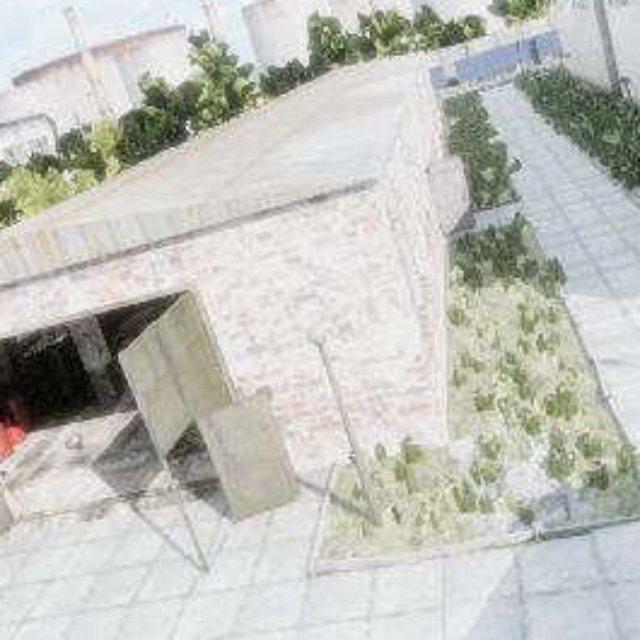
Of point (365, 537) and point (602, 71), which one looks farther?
point (602, 71)

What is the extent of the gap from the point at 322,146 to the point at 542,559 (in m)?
9.73

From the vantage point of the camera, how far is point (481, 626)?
9.77m

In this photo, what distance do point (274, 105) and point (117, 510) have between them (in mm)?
21145

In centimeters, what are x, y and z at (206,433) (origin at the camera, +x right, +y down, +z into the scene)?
(-191, 185, 1293)

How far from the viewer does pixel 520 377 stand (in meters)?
15.2

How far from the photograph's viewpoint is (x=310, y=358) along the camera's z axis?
45.0 feet

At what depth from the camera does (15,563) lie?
14715 millimetres

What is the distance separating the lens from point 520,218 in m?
24.9

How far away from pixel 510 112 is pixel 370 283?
40.0 meters

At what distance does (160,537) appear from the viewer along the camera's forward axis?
14025 mm

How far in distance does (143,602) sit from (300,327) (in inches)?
200

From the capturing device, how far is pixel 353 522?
12650mm

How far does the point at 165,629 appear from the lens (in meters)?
11.6

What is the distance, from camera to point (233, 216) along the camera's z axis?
12687mm

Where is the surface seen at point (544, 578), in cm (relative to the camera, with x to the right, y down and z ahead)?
(286, 328, 1025)

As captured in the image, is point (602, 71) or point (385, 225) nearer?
point (385, 225)

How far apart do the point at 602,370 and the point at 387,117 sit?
8622mm

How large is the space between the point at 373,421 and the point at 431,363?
1643mm

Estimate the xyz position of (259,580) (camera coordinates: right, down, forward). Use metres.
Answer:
(-0.94, 3.93, 11.99)

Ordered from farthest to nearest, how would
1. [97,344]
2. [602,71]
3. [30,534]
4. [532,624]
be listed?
[602,71] > [97,344] > [30,534] > [532,624]

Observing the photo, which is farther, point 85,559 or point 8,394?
point 8,394

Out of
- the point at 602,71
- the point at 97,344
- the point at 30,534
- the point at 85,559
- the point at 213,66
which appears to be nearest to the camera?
the point at 85,559
